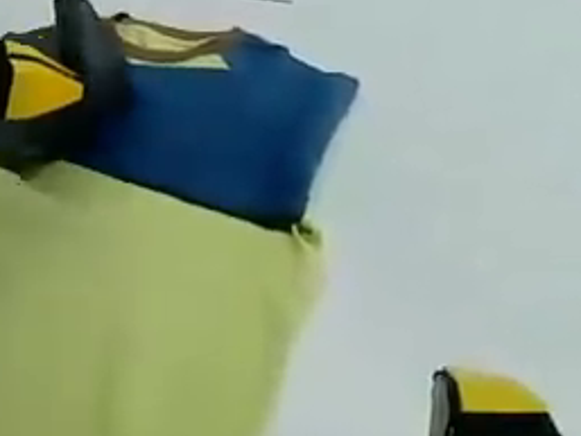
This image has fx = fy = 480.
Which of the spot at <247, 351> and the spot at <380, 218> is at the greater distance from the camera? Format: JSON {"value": "spot at <380, 218>"}
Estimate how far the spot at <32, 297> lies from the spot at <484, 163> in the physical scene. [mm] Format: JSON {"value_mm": 297}
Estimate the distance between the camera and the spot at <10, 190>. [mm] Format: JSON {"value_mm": 263}
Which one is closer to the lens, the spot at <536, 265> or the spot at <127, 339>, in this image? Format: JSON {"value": "spot at <127, 339>"}
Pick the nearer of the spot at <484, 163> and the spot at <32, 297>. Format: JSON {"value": "spot at <32, 297>"}
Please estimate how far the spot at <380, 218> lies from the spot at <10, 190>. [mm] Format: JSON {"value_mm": 229}
